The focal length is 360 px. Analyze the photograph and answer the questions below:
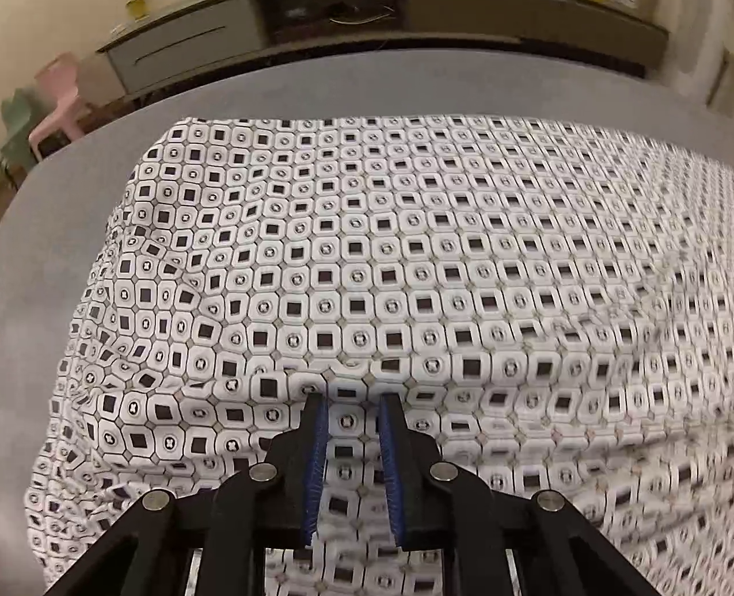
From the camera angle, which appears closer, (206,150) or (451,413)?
(451,413)

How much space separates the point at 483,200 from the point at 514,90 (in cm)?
11.5

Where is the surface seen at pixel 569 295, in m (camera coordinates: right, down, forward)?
(0.087, -0.002, 0.134)

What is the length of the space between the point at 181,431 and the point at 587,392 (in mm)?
160

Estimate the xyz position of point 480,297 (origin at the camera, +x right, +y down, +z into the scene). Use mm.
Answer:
(45, 0, 136)

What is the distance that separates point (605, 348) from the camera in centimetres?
11.7

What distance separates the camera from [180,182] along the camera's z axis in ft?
0.546

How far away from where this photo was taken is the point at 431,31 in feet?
3.491

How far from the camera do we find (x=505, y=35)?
3.426ft

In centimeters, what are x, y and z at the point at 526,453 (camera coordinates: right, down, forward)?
(5.8, 5.5, 11.0)

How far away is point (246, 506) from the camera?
0.203ft

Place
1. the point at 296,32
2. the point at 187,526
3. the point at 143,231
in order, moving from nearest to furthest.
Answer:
the point at 187,526 < the point at 143,231 < the point at 296,32

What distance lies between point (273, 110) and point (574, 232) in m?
0.194

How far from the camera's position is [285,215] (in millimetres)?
165

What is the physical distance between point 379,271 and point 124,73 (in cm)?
172.9

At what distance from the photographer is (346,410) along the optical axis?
0.123 m

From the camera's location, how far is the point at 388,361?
0.412 ft

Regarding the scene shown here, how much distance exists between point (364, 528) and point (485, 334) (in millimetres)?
83

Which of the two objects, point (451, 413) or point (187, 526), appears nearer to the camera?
point (187, 526)

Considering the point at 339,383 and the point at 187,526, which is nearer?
the point at 187,526

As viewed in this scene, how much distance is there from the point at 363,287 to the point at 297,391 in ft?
0.159

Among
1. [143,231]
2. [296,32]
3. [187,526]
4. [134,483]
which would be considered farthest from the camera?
[296,32]

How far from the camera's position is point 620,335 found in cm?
11.7
